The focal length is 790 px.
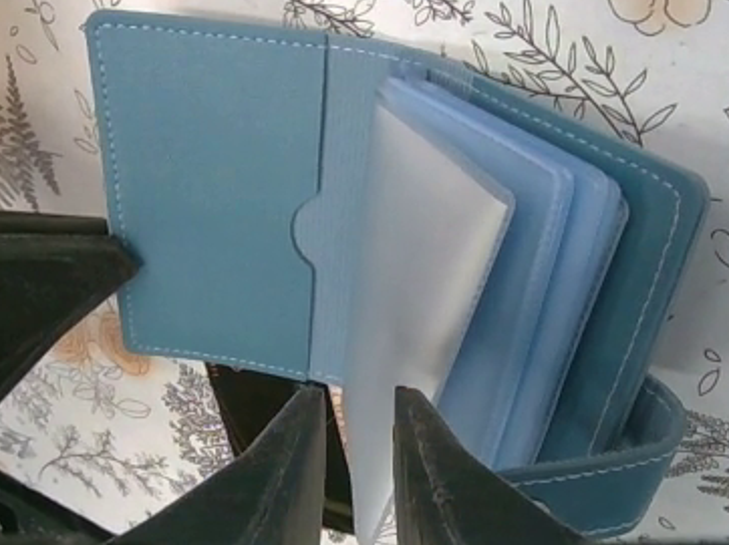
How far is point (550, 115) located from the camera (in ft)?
0.520

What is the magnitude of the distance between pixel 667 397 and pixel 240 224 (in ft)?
0.375

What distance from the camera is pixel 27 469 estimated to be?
0.392 metres

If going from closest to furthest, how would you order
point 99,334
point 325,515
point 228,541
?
point 228,541 → point 325,515 → point 99,334

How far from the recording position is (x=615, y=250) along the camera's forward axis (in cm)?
14.7

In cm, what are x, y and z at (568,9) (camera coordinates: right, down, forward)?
(4.1, -5.3, 16.1)

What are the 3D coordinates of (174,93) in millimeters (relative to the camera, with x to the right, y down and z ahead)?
(-47, -44, 195)

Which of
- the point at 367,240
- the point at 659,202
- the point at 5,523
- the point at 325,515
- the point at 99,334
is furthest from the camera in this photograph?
the point at 5,523

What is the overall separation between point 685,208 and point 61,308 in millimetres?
160

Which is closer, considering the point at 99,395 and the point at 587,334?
the point at 587,334

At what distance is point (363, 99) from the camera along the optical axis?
0.607 ft

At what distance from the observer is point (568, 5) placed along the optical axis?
0.527 ft

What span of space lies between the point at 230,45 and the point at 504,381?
10.0 centimetres

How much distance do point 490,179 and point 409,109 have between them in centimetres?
3.6

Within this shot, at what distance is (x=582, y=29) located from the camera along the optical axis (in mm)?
161

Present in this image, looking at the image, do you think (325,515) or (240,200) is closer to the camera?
(240,200)

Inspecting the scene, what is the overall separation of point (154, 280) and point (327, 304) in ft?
0.171

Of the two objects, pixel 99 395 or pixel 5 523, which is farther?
pixel 5 523

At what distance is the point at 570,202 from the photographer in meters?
0.137

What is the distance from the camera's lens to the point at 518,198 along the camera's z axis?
0.468ft

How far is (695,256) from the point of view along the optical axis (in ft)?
0.542

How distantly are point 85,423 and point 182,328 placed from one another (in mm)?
133

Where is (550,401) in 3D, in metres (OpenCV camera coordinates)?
(0.037, 0.026, 0.157)
